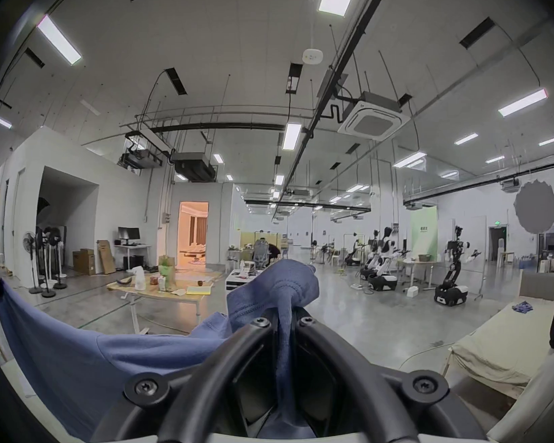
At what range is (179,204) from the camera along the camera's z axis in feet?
21.146

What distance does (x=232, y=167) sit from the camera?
9.665 m

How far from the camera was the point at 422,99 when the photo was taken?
12.111 ft

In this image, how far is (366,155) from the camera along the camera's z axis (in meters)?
6.213

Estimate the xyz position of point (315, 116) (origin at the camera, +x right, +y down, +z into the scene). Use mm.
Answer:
(755, -2127, 3451)

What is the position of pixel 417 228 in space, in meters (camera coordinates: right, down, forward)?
(3.947, 0.169, 4.434)

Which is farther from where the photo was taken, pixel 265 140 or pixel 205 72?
pixel 265 140

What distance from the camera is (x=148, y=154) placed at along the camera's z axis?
184.83 inches

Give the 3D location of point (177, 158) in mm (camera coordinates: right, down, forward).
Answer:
(-2964, -1888, 5035)

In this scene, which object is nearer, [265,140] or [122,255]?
[122,255]

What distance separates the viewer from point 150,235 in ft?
18.093

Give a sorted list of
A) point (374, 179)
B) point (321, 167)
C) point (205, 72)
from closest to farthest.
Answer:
point (205, 72), point (374, 179), point (321, 167)

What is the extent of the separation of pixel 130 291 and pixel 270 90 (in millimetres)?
5613

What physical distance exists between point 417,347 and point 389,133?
357.4 cm

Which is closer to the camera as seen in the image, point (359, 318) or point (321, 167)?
point (359, 318)

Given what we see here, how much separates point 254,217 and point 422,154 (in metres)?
6.794

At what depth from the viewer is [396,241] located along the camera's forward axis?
605.2 cm

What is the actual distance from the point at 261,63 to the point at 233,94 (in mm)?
1520

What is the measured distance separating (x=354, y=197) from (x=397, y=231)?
2.926m

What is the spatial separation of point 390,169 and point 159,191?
845.1 cm

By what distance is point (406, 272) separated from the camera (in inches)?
207.13

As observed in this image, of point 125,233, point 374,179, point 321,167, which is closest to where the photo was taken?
point 125,233

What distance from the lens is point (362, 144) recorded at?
285.19 inches
